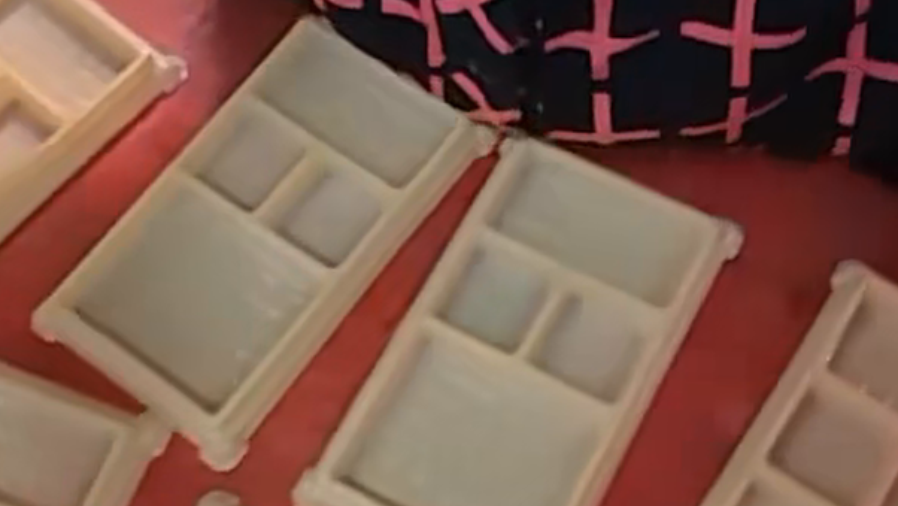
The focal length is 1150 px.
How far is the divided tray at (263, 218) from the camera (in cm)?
36.1
